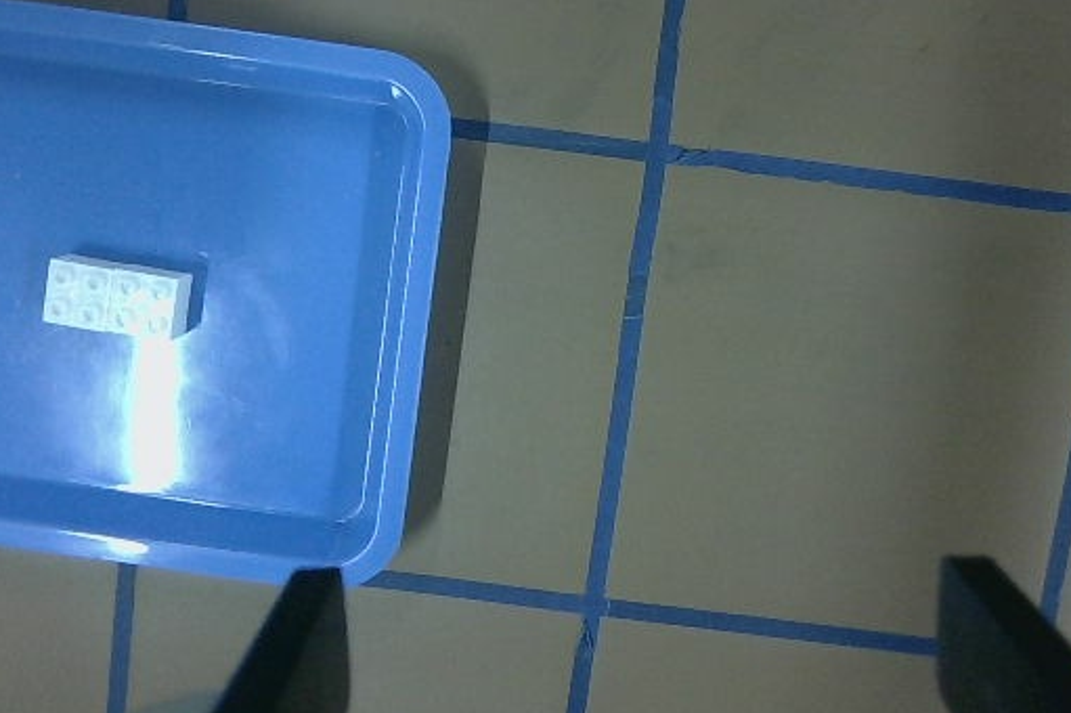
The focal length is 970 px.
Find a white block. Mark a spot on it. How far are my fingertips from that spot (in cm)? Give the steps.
Where the fingertips would meet: pixel (635, 584), depth ≈ 16.0 cm
White block: pixel (137, 300), depth ≈ 47.8 cm
Forward = object depth − fingertip depth = 47.8 − 16.0 = 31.8 cm
Right of the fingertips ≈ -22.1 cm
Down from the fingertips ≈ -2.4 cm
Straight-line distance = √(forward² + right² + down²) = √(31.8² + (-22.1)² + (-2.4)²) = 38.8 cm
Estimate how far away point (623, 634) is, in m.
0.514
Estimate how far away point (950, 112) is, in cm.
48.5
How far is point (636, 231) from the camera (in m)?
0.493
